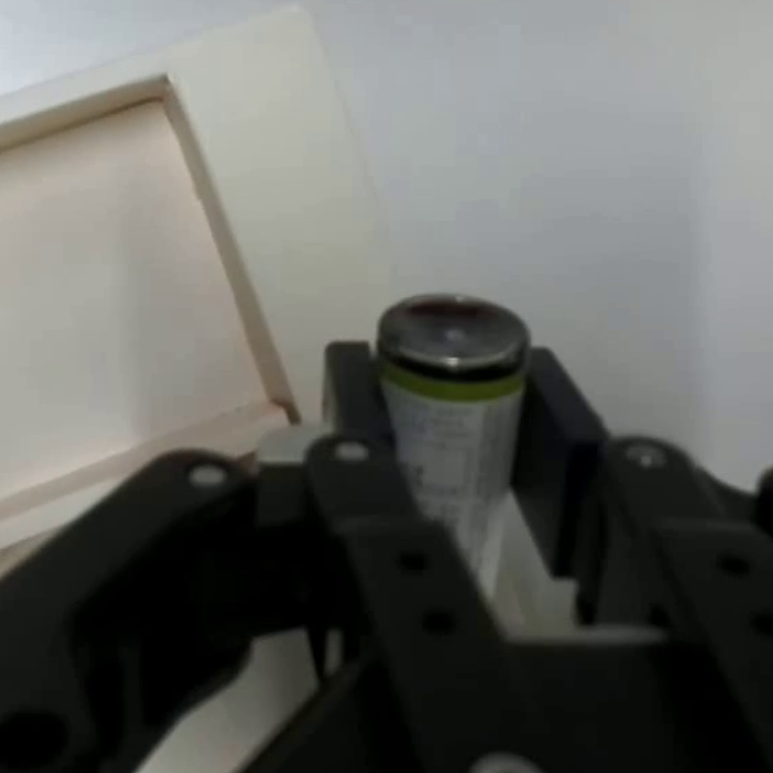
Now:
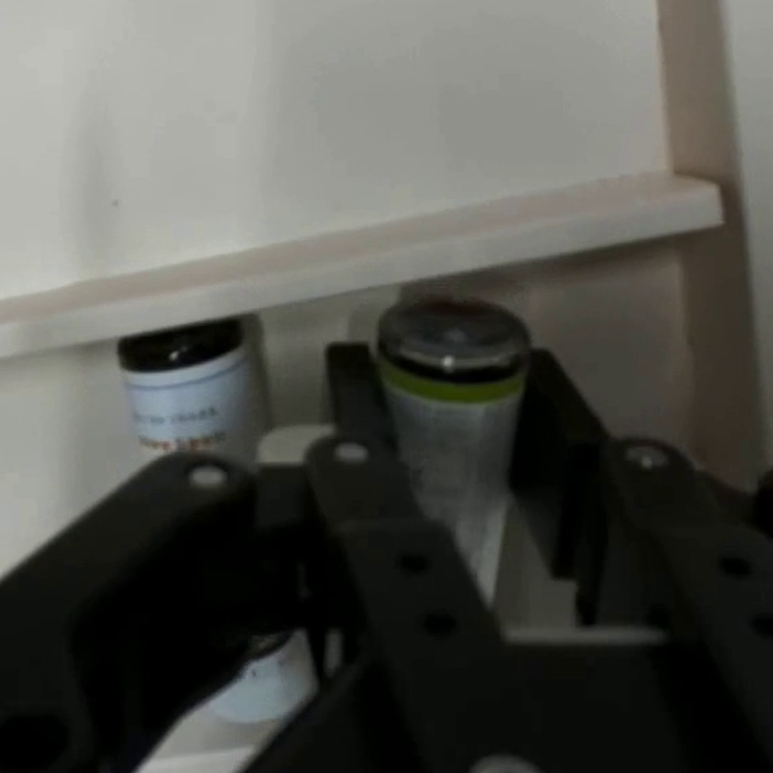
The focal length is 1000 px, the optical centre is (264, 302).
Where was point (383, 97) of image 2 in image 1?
[52, 381]
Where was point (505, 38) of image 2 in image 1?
[132, 327]
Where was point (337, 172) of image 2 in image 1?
[27, 441]
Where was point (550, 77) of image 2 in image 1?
[169, 348]
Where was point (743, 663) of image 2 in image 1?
on the gripper
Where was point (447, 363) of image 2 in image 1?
moved
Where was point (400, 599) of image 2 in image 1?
on the gripper
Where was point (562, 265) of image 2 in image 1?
hidden
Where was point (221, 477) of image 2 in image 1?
on the gripper
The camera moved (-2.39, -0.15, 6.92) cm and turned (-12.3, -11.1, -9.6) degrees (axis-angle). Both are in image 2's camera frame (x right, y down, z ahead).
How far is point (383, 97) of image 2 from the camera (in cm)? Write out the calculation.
Same point in image 1: (52, 381)
Lens distortion: small
With the camera's turn undone = (52, 381) rotated by (12.3, 11.1, 9.6) degrees = (256, 146)
Shift in x = 256 - 383 = -127 px
Pixels from centre = 256 - 264 = -8 px
Depth = (focal length · move right - pixels from centre · move ahead) / shift = (1000 · (-2.39) - (-8) · 6.92) / (-127) = (-2390 - (-55.36)) / (-127) = -2334.64 / (-127) = 18.4 cm
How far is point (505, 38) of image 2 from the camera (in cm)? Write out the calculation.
Same point in image 1: (132, 327)
Lens distortion: small
With the camera's turn undone = (132, 327) rotated by (12.3, 11.1, 9.6) degrees = (342, 104)
Shift in x = 342 - 505 = -163 px
Pixels from centre = 342 - 264 = 78 px
Depth = (focal length · move right - pixels from centre · move ahead) / shift = (1000 · (-2.39) - 78 · 6.92) / (-163) = (-2390 - 539.76) / (-163) = -2929.76 / (-163) = 18.0 cm
